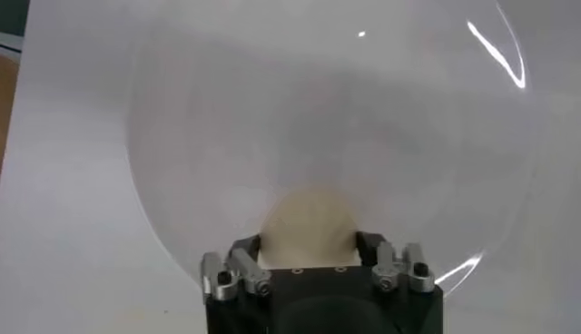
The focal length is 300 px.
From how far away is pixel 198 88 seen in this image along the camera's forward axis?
0.759ft

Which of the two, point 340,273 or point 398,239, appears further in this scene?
point 398,239

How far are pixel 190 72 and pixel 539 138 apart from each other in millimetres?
295

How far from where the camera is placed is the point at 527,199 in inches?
10.10

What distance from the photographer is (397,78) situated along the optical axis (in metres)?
0.245

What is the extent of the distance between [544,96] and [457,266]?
16.3 cm

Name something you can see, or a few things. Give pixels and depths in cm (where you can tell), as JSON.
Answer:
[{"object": "plate", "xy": [273, 109], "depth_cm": 24.2}, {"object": "baozi", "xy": [309, 219]}]

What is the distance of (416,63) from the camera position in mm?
244

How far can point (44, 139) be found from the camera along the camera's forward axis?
232mm

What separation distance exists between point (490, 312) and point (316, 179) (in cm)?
19.4

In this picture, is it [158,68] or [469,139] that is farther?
[469,139]

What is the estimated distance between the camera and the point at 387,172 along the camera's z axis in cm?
25.0

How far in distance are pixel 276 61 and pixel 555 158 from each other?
0.252 meters

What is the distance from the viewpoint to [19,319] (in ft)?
0.779

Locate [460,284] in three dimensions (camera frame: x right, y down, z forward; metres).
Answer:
(0.142, 0.097, 0.254)

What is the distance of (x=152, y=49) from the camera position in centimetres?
22.1

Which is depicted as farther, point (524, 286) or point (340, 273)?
point (524, 286)

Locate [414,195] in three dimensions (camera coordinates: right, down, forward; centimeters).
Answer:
(10.1, 2.1, 25.2)
